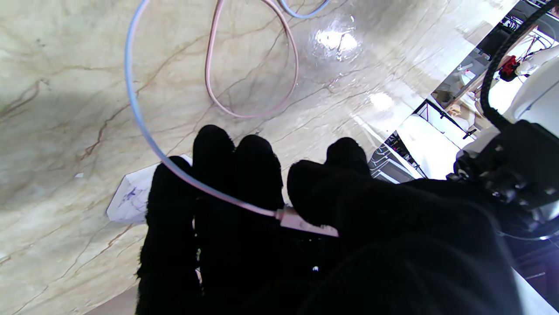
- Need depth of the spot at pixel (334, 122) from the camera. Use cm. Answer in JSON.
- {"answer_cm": 43.1}
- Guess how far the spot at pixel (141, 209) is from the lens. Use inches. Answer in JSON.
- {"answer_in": 8.9}
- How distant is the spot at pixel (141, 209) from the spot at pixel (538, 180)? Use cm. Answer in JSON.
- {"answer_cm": 28.6}
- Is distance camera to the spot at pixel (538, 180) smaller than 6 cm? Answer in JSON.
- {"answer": false}
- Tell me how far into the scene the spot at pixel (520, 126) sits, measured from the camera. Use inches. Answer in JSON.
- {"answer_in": 4.8}
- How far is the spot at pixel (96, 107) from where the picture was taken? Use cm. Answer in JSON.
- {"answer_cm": 14.3}
